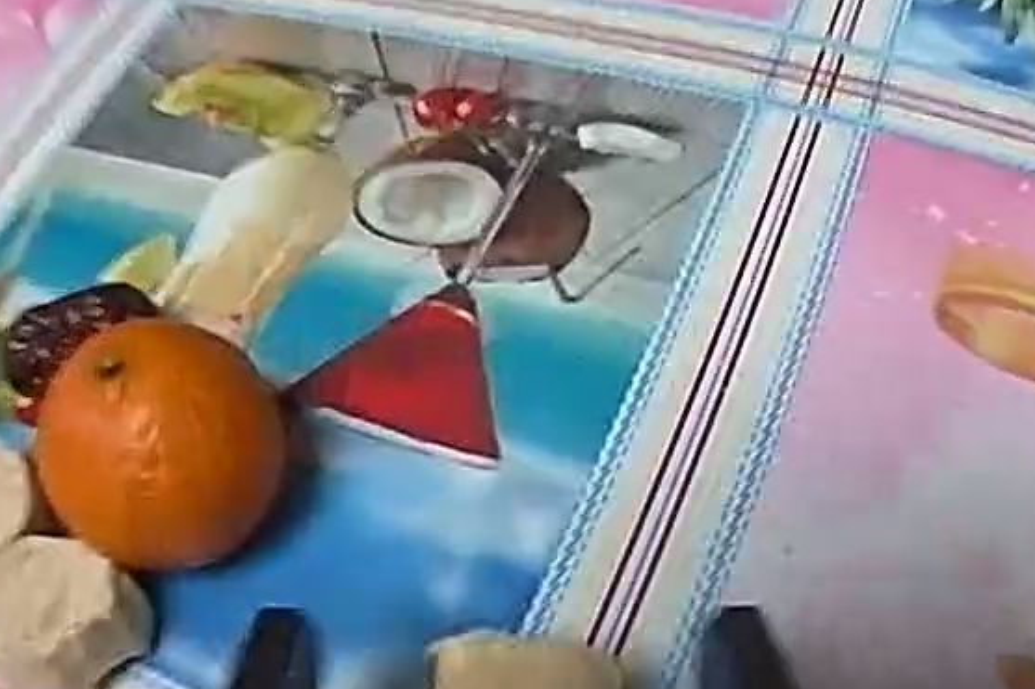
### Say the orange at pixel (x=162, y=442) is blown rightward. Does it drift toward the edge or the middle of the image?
the middle

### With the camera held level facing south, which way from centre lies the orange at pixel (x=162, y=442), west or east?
east

